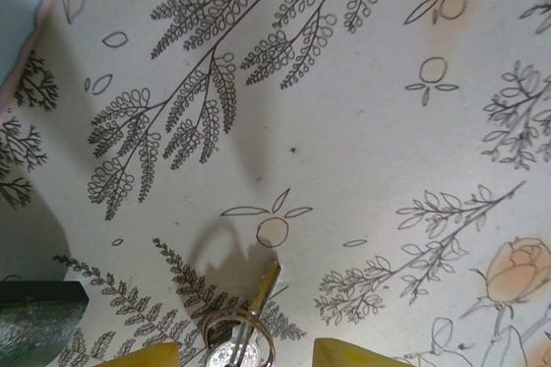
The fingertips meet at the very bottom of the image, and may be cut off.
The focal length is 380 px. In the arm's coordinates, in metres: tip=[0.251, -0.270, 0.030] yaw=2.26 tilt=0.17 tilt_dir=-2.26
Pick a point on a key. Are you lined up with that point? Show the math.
Key: pixel (251, 323)
Where the gripper would land: (247, 332)
Error right in the image ≈ 0.001 m
Error up in the image ≈ 0.003 m
Image right, in the arm's axes = (cos(yaw), sin(yaw)) = (cos(2.26), sin(2.26)) = (-0.636, 0.772)
Image up, in the arm's axes = (-sin(yaw), cos(yaw)) = (-0.772, -0.636)
Move = error right × image right + error up × image up = 0.001 × (-0.636, 0.772) + 0.003 × (-0.772, -0.636) = (-0.003, -0.001) m
Target = tip + move = (0.251, -0.270) + (-0.003, -0.001) = (0.248, -0.271) m
Distance to move = √((-0.003)² + (-0.001)²) = 0.003 m
Lined up (within 0.02 m)? 0.003 < 0.02, so yes
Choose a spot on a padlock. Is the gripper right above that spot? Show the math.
Padlock: pixel (4, 337)
Where the gripper would land: (247, 332)
Error right in the image ≈ -0.055 m
Error up in the image ≈ 0.010 m
Image right, in the arm's axes = (cos(yaw), sin(yaw)) = (cos(2.26), sin(2.26)) = (-0.636, 0.772)
Image up, in the arm's axes = (-sin(yaw), cos(yaw)) = (-0.772, -0.636)
Move = error right × image right + error up × image up = -0.055 × (-0.636, 0.772) + 0.010 × (-0.772, -0.636) = (0.027, -0.049) m
Target = tip + move = (0.251, -0.270) + (0.027, -0.049) = (0.278, -0.319) m
Distance to move = √(0.027² + (-0.049)²) = 0.056 m
Lined up (within 0.02 m)? 0.056 ≥ 0.02, so no
